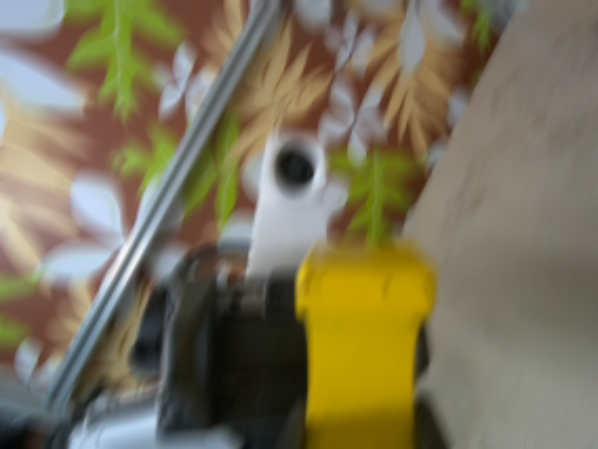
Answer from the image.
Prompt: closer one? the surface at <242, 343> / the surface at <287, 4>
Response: The surface at <242, 343> is closer to the camera.

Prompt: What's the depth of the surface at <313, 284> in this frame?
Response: It's roughly 2.6 in from the lens.

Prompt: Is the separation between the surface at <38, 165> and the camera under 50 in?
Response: Yes

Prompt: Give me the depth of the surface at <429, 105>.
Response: The depth is 25.8 in.

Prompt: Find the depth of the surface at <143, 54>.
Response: Somewhere near 22.0 in.

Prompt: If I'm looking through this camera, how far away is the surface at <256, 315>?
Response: Somewhere near 6.8 in.

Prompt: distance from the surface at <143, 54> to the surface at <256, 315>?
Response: Roughly 20.8 in.

